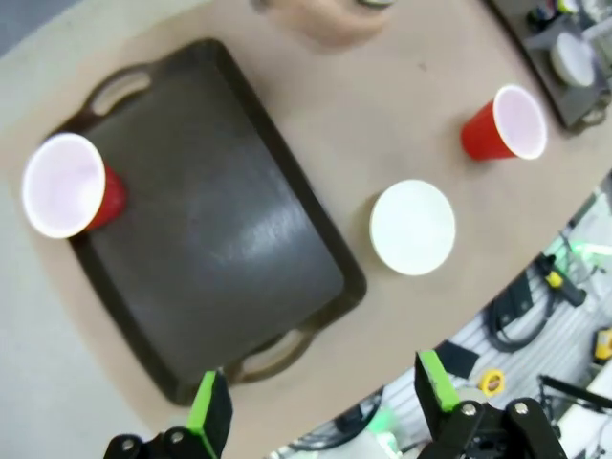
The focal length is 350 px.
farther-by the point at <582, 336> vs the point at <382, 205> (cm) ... 30.4
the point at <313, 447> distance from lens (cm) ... 53.2
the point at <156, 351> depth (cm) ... 38.6
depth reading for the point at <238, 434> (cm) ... 40.6
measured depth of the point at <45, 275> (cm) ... 36.2
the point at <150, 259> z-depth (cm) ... 38.7
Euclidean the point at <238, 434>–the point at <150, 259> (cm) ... 25.7
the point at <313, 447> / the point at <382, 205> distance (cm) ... 43.6
